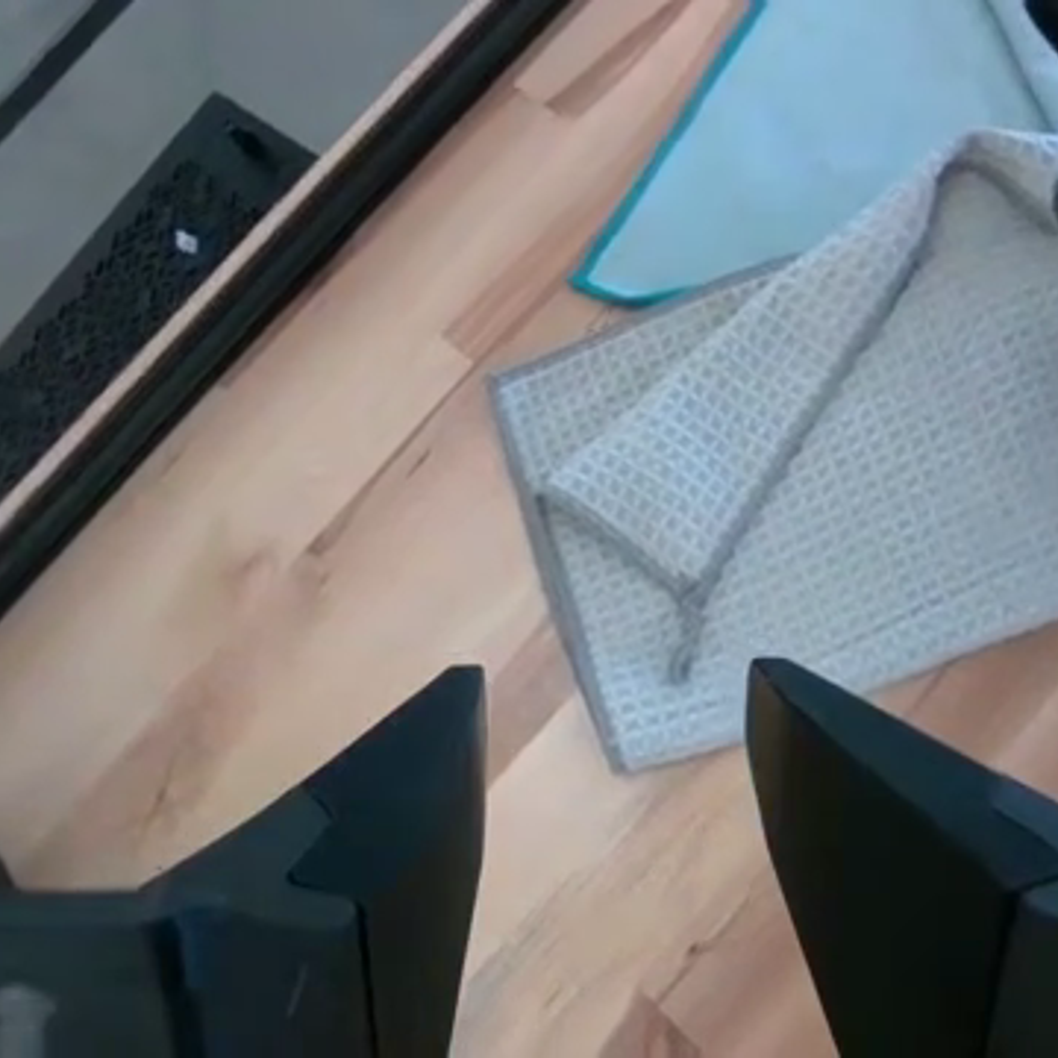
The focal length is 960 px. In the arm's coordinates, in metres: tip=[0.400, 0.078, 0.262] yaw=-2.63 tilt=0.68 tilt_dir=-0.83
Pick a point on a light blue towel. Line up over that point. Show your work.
Light blue towel: at (850, 83)
Where the gripper would land: (682, 802)
Offset right in the picture ≈ 0.089 m
Offset up in the picture ≈ 0.304 m
Picture right, in the arm's axes = (cos(yaw), sin(yaw)) = (cos(-2.63), sin(-2.63)) = (-0.872, -0.490)
Picture up, in the arm's axes = (-sin(yaw), cos(yaw)) = (0.490, -0.872)
Move = offset right · picture right + offset up · picture up = 0.089 · (-0.872, -0.490) + 0.304 · (0.490, -0.872) = (0.071, -0.309) m
New position = tip + move = (0.400, 0.078) + (0.071, -0.309) = (0.471, -0.231) m
Length of the move = √(0.071² + (-0.309)²) = 0.317 m
Lined up to begin with (within 0.02 m)? 0.317 ≥ 0.02, so no
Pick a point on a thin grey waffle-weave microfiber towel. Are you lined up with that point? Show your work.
Thin grey waffle-weave microfiber towel: at (862, 465)
Where the gripper would land: (682, 802)
Offset right in the picture ≈ 0.076 m
Offset up in the picture ≈ 0.127 m
Picture right, in the arm's axes = (cos(yaw), sin(yaw)) = (cos(-2.63), sin(-2.63)) = (-0.872, -0.490)
Picture up, in the arm's axes = (-sin(yaw), cos(yaw)) = (0.490, -0.872)
Move = offset right · picture right + offset up · picture up = 0.076 · (-0.872, -0.490) + 0.127 · (0.490, -0.872) = (-0.004, -0.148) m
New position = tip + move = (0.400, 0.078) + (-0.004, -0.148) = (0.396, -0.070) m
Length of the move = √((-0.004)² + (-0.148)²) = 0.148 m
Lined up (within 0.02 m)? 0.148 ≥ 0.02, so no
